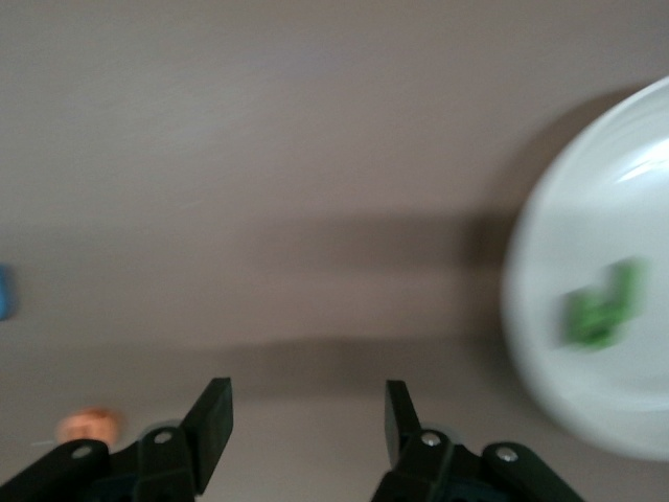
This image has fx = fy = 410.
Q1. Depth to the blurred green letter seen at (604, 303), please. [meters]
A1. Around 0.217 meters.

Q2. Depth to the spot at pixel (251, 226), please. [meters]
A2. Around 0.218 meters.

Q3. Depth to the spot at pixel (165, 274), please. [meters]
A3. Around 0.223 meters.

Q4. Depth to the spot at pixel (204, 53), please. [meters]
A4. Around 0.201 meters.

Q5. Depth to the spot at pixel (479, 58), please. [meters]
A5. Around 0.201 meters.

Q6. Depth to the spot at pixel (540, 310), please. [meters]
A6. Around 0.216 meters.

